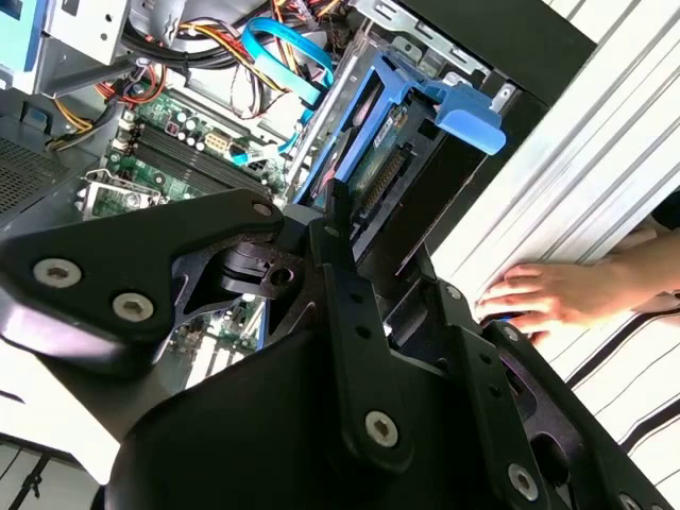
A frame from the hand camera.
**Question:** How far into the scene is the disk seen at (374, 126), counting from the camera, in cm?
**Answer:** 15.5 centimeters

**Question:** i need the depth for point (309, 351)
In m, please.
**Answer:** 0.083 meters

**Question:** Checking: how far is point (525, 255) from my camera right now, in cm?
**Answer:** 48.0 centimeters

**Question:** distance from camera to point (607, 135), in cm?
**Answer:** 40.9 centimeters

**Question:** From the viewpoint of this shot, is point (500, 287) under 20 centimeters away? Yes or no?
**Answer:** no

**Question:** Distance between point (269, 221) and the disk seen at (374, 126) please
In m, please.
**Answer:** 0.067 meters

